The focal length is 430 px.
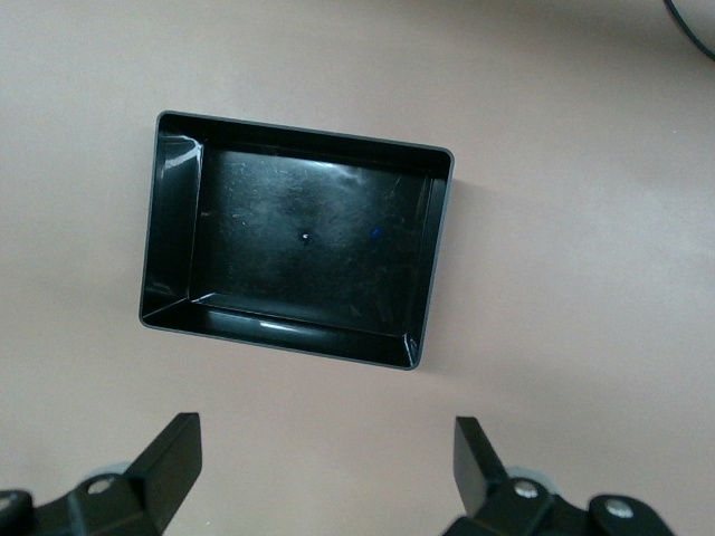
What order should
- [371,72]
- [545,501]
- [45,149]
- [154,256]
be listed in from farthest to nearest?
1. [45,149]
2. [371,72]
3. [154,256]
4. [545,501]

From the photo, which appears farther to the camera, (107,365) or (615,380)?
(107,365)

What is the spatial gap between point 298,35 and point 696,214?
54.0 cm

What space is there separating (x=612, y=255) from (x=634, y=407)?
202 millimetres

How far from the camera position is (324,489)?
59.8 cm

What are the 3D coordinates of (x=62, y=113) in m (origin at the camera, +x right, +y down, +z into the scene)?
(-0.393, -0.206, 0.564)

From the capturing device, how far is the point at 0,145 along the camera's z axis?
57.4cm

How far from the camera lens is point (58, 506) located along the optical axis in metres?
0.10

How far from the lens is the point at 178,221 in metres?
0.53

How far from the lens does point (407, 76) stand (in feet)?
1.75

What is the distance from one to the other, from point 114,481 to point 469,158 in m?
0.51

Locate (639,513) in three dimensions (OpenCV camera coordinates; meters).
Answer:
(0.061, 0.053, 0.094)

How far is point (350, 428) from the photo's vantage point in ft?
1.92

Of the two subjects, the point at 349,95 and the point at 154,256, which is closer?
the point at 154,256

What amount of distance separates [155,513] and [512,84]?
558 mm

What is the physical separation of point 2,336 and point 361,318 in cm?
50.8

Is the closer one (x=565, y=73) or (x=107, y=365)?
(x=565, y=73)

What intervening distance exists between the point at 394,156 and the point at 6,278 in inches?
21.98

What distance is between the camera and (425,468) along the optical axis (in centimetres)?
58.5

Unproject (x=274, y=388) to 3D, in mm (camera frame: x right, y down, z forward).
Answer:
(-117, 161, 587)

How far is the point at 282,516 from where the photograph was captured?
0.61 metres

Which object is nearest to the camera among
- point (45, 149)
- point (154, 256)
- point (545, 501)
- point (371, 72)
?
point (545, 501)

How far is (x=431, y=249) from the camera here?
0.51 metres
